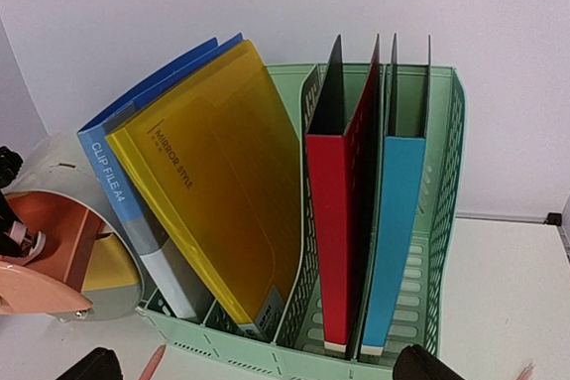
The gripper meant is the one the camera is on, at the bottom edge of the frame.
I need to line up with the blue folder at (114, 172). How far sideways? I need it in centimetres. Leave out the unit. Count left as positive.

10.6

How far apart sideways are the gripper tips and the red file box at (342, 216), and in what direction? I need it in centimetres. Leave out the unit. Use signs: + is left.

-4.9

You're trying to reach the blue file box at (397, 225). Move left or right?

right

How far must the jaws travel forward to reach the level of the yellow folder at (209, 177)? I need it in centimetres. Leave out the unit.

20.6

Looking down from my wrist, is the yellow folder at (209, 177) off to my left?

yes

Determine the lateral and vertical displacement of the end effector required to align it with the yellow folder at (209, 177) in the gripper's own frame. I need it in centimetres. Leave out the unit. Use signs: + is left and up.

(4.0, -2.5)

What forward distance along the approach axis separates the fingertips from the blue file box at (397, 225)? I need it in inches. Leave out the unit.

3.8

